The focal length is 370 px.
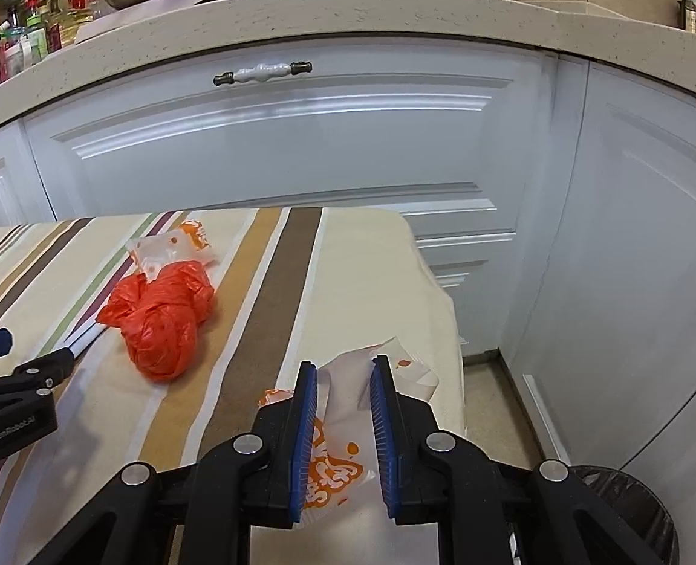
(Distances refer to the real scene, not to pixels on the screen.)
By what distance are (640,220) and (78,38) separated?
90.0cm

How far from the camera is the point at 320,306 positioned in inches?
9.16

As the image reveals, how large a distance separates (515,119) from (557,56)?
0.128 metres

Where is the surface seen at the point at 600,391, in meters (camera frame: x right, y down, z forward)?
(0.372, 0.160, 0.438)

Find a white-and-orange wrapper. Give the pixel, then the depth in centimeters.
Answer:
(338, 474), 11.3 centimeters

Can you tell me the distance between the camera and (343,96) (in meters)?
0.435

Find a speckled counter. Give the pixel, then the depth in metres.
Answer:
(398, 20), 0.361 metres

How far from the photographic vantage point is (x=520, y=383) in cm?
69.4

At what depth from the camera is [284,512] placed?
6.1 cm

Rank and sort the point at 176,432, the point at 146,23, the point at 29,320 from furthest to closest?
1. the point at 146,23
2. the point at 29,320
3. the point at 176,432

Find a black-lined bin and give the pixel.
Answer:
[634, 504]

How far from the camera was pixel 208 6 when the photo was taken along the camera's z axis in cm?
31.9

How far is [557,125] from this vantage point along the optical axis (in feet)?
1.529

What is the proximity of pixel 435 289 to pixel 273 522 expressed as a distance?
0.207 meters

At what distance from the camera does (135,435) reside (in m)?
0.157

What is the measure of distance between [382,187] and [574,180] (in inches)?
11.51

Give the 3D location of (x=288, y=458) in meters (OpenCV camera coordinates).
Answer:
(-0.013, 0.038, 0.074)

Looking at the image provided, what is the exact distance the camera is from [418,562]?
0.369ft

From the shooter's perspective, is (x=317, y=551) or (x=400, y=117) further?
(x=400, y=117)

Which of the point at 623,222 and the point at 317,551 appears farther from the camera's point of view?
the point at 623,222
